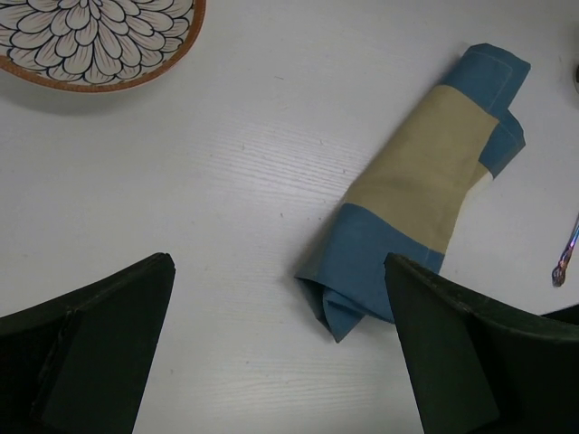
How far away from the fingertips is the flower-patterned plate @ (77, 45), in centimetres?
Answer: The gap is 29.5 cm.
